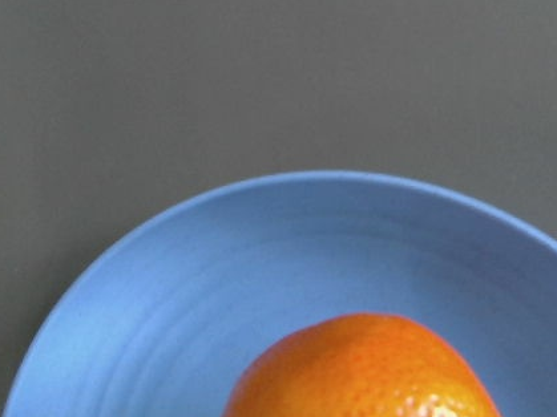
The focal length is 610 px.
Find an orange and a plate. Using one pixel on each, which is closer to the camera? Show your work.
Orange: pixel (364, 389), depth ≈ 12.2 cm
Plate: pixel (186, 279), depth ≈ 21.3 cm
Compare the depths: 12.2 < 21.3
Closer: orange
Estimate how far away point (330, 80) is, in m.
0.22
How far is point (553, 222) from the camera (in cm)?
20.4
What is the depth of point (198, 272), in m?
0.21
